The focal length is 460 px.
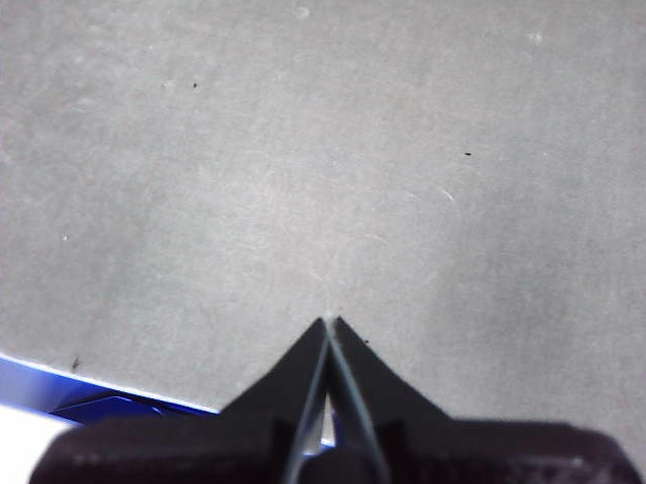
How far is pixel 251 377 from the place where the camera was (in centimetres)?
32.8

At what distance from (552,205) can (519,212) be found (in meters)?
0.03

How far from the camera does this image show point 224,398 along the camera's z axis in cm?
32.2

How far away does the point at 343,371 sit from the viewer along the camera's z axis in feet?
0.32

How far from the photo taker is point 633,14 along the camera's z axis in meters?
0.45

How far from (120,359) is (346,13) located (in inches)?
14.23

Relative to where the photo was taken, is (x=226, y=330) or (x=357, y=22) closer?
(x=226, y=330)

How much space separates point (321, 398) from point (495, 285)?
283 millimetres

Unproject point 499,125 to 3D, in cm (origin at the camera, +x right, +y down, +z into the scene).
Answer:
(15.6, -10.2, 40.3)

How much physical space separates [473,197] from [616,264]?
0.406 feet

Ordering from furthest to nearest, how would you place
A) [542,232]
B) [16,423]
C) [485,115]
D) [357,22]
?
[357,22], [485,115], [542,232], [16,423]

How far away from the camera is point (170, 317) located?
0.34m

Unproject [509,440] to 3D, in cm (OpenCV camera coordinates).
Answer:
(2.2, 2.4, 5.5)

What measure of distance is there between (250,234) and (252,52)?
0.18 m

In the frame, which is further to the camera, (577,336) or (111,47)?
(111,47)

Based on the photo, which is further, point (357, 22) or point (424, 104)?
point (357, 22)

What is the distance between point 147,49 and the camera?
41.9 centimetres

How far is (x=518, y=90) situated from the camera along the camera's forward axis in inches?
16.37

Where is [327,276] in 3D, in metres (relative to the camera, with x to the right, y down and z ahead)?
(0.004, 0.027, 0.354)

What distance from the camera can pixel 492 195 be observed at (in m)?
0.38

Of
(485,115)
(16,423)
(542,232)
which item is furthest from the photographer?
(485,115)

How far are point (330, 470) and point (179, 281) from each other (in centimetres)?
27.5

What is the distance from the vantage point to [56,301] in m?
0.34
